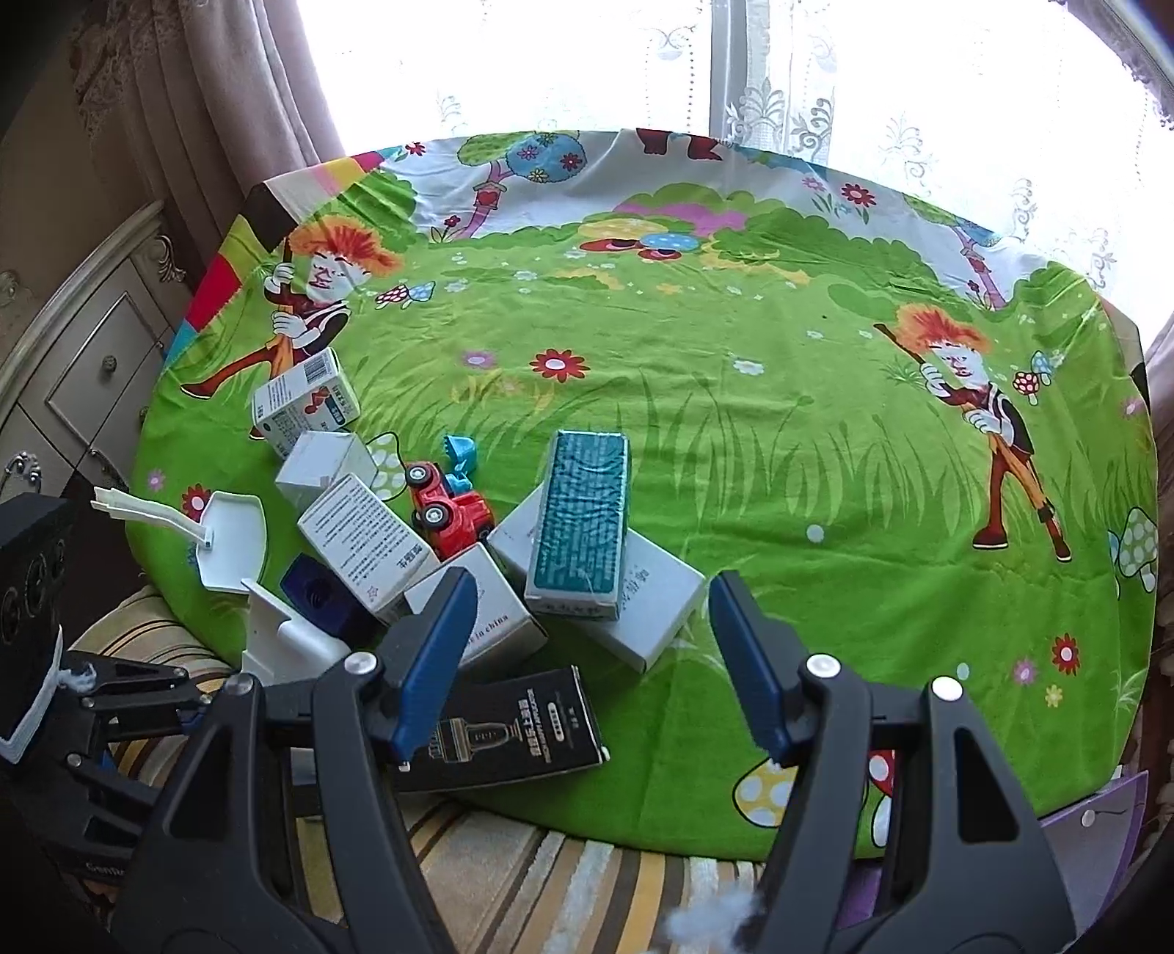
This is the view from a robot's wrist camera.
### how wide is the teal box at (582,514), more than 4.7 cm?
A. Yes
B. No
B

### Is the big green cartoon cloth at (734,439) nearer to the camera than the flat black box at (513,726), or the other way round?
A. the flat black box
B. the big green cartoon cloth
A

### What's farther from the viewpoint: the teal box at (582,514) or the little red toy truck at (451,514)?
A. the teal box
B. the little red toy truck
B

